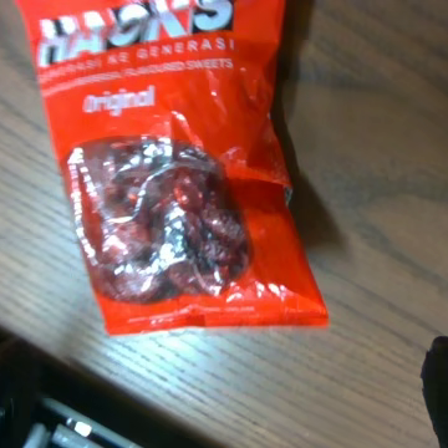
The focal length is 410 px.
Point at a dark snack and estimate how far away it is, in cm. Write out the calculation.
Location: (167, 237)
Edge pixels: (149, 138), (172, 297)
Span in pixels = sqrt((172 - 149)^2 + (297 - 138)^2) = 161 px
True span ≈ 6.7 cm
Depth = focal length * true span / span in pixels = 410 * 6.7 / 161 = 17.1 cm
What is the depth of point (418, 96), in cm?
16.4
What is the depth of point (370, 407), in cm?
20.6
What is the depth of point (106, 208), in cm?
16.6
